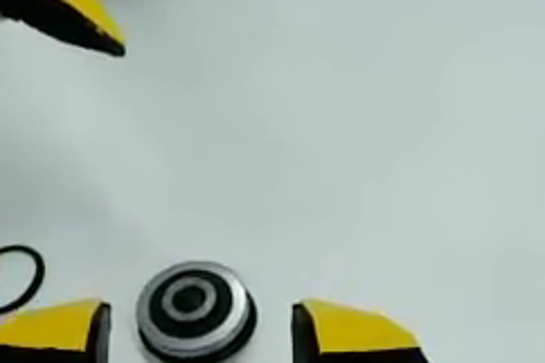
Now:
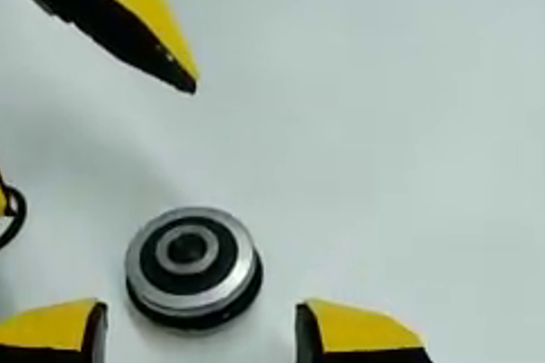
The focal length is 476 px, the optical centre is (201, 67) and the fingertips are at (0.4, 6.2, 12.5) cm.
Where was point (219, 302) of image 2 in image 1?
[219, 343]
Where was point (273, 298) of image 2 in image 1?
[267, 335]
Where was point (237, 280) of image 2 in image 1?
[234, 323]
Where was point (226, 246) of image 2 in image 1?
[222, 295]
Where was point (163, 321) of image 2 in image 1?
[170, 360]
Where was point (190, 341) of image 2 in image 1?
out of view
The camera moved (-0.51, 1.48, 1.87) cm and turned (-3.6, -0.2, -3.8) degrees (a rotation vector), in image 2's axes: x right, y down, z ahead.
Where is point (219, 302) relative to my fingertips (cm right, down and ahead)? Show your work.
In image 1: (219, 343)
Lens distortion: too large to triangulate
Estimated depth ≈ 12.9 cm
Right of the camera ≈ 0.5 cm
Down from the camera ≈ 7.0 cm
Offset = (right, down, depth) - fingertips = (0.5, 7.0, 12.9) - (0.4, 6.2, 12.5) = (0.1, 0.8, 0.4) cm
Between the fingers? yes
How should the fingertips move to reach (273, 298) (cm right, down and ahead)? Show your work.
In image 1: (267, 335)
Lens distortion: noticeable, but triangulation still works here
With the camera's turn undone = (267, 335) rotated by (3.6, 0.2, 3.8) degrees = (250, 301)
Parallax in x = 250 - 273 = -23 px
Pixels from centre = 250 - 201 = 49 px
Depth = (focal length * move right - pixels from centre * move ahead) / parallax = (476 * (-0.51) - 49 * 1.87) / (-23) = (-242.76 - 91.63) / (-23) = -334.39 / (-23) = 14.5 cm
Right of the camera ≈ 2.4 cm
Down from the camera ≈ 7.7 cm
Offset = (right, down, depth) - fingertips = (2.4, 7.7, 14.5) - (0.4, 6.2, 12.5) = (2.0, 1.5, 2.0) cm
Between the fingers? no
